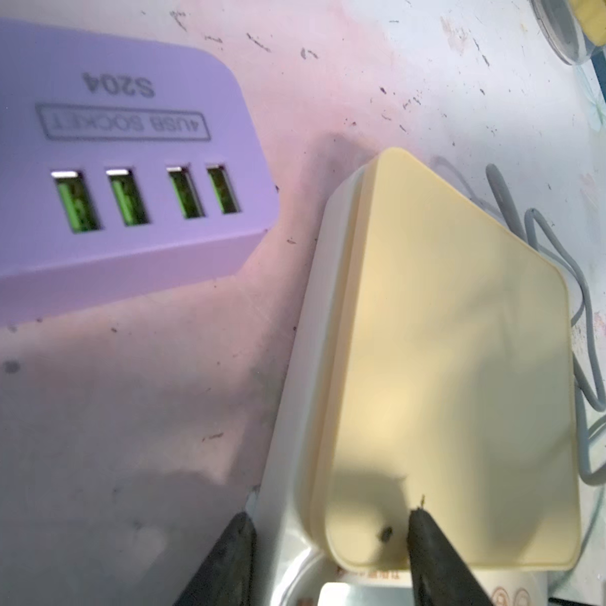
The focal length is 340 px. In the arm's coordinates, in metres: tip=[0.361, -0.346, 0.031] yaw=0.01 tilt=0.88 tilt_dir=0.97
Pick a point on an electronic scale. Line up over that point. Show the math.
Electronic scale: pixel (450, 341)
Where the gripper would land: (331, 516)
Gap right in the picture ≈ 0.044 m
Gap up in the picture ≈ 0.049 m
Picture right, in the arm's axes = (cos(yaw), sin(yaw)) = (cos(0.01), sin(0.01)) = (1.000, 0.010)
Picture up, in the arm's axes = (-sin(yaw), cos(yaw)) = (-0.010, 1.000)
Move = gap right * picture right + gap up * picture up = 0.044 * (1.000, 0.010) + 0.049 * (-0.010, 1.000) = (0.044, 0.049) m
New position = tip + move = (0.361, -0.346) + (0.044, 0.049) = (0.405, -0.297) m
Distance to move = sqrt(0.044^2 + 0.049^2) = 0.066 m
Lined up to begin with (within 0.02 m)? 0.066 >= 0.02, so no
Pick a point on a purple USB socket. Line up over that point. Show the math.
Purple USB socket: pixel (93, 119)
Where the gripper would land: (331, 516)
Gap right in the picture ≈ -0.065 m
Gap up in the picture ≈ 0.086 m
Picture right, in the arm's axes = (cos(yaw), sin(yaw)) = (cos(0.01), sin(0.01)) = (1.000, 0.010)
Picture up, in the arm's axes = (-sin(yaw), cos(yaw)) = (-0.010, 1.000)
Move = gap right * picture right + gap up * picture up = -0.065 * (1.000, 0.010) + 0.086 * (-0.010, 1.000) = (-0.066, 0.085) m
New position = tip + move = (0.361, -0.346) + (-0.066, 0.085) = (0.295, -0.261) m
Distance to move = sqrt((-0.066)^2 + 0.085^2) = 0.108 m
Lined up to begin with (within 0.02 m)? 0.108 >= 0.02, so no
